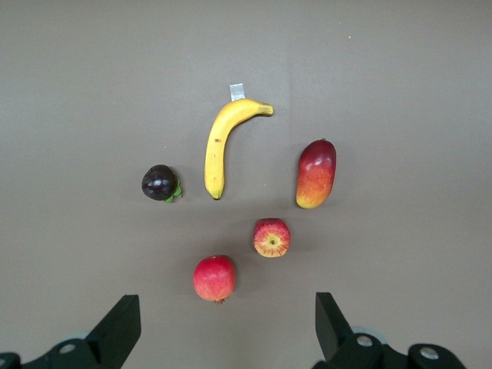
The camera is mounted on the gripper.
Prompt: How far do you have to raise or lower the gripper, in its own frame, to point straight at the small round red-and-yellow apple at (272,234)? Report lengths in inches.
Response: down 1.8

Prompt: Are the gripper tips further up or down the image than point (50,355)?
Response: up

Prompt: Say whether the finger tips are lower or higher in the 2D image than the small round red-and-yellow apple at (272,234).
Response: lower

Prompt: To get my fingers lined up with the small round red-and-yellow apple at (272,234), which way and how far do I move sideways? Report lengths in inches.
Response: right 2.0

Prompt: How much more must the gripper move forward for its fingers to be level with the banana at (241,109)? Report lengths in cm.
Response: 35.6

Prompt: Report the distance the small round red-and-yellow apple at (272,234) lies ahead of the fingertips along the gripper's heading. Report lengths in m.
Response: 0.335

